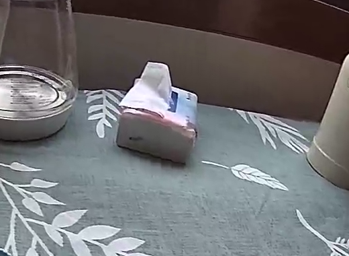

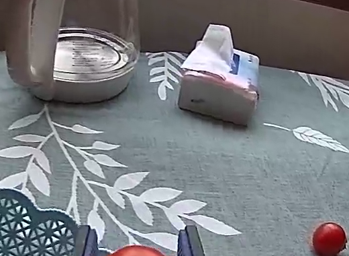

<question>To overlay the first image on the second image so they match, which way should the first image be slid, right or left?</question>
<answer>Right.</answer>
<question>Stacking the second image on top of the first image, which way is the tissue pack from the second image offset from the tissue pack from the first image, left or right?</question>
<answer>Right.</answer>
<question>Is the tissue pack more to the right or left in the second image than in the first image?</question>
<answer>Right.</answer>
